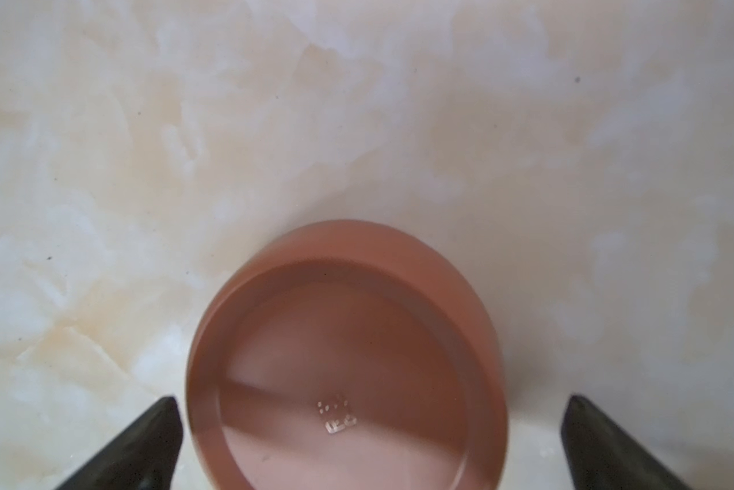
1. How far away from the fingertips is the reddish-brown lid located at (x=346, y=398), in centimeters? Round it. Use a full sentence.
The straight-line distance between the gripper tips and the reddish-brown lid located at (x=346, y=398) is 1 cm.
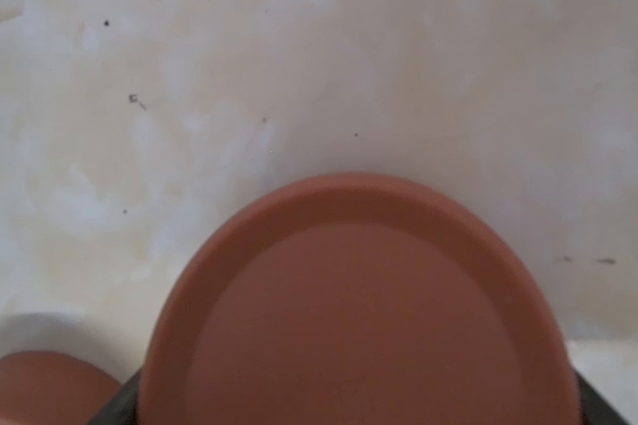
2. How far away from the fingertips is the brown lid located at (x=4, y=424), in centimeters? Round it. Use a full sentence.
The straight-line distance between the gripper tips and the brown lid located at (x=4, y=424) is 10 cm.
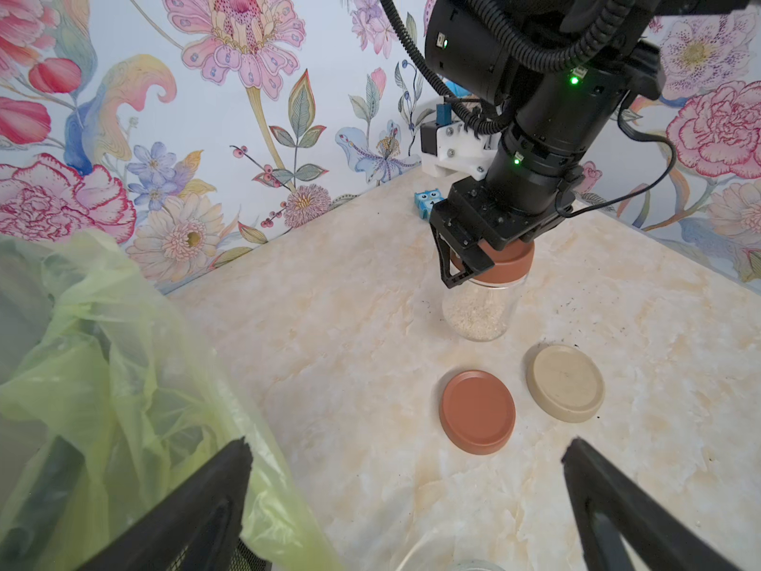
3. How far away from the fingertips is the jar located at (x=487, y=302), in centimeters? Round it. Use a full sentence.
The straight-line distance between the gripper tips and the jar located at (x=487, y=302) is 25 cm.
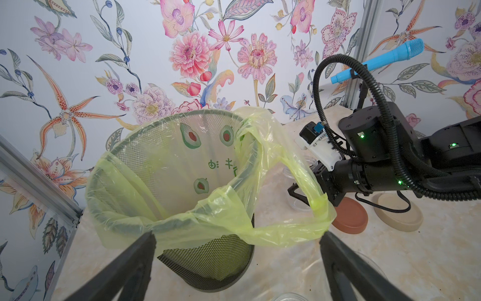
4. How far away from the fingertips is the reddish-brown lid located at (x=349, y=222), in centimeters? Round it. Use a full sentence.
The straight-line distance between the gripper tips and the reddish-brown lid located at (x=349, y=222) is 39 cm.
